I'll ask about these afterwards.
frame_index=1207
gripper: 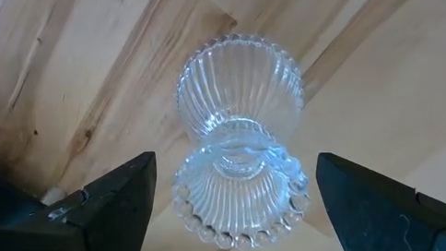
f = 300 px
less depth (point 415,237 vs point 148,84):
Point 415,237.
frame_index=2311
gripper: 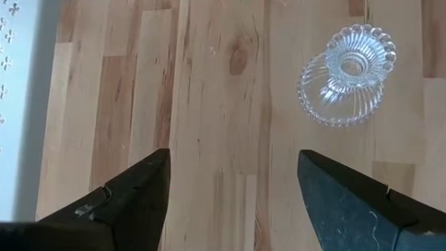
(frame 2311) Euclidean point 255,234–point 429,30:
0.227 m.
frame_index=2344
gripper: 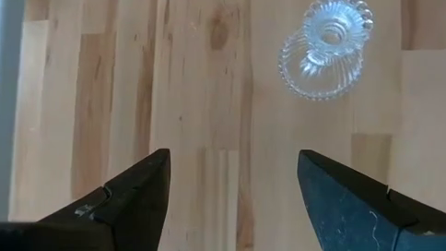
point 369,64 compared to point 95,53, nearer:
Point 369,64.
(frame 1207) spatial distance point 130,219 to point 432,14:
0.162 m.
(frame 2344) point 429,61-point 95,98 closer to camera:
Point 429,61.
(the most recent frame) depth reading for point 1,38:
0.148 m.
